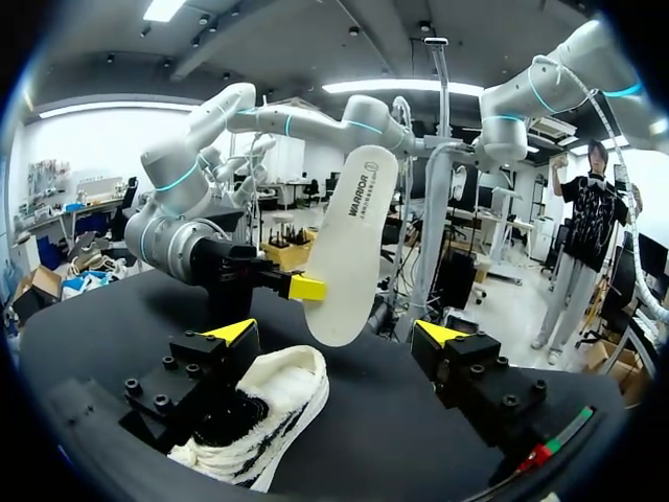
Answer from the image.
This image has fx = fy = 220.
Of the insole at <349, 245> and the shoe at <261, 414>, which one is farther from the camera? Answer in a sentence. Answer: It would be the insole.
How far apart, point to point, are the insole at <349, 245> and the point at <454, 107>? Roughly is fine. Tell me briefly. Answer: approx 5.0 m
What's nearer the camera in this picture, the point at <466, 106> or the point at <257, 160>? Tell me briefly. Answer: the point at <257, 160>
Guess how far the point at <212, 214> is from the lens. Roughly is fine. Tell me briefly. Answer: 1.2 m, roughly.
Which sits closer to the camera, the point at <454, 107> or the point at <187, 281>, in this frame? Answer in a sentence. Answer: The point at <187, 281> sits closer.
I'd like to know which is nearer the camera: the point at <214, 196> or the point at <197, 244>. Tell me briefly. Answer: Looks like the point at <197, 244>.
